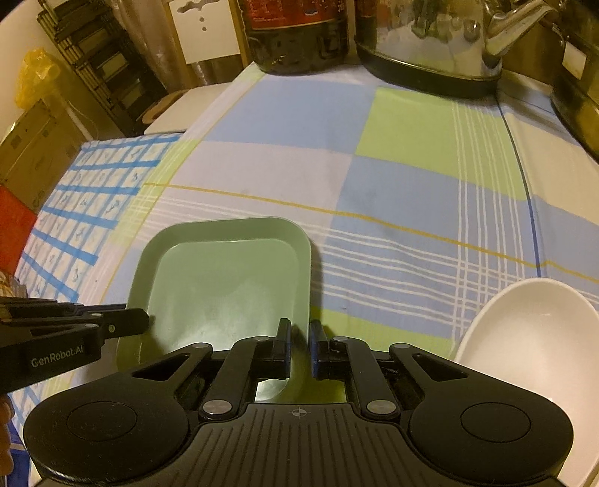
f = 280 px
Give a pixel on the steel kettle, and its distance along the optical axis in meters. (430, 38), 0.225 m
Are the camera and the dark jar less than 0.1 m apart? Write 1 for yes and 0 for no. 0
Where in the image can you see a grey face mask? Can't see any grey face mask.
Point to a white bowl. (524, 337)
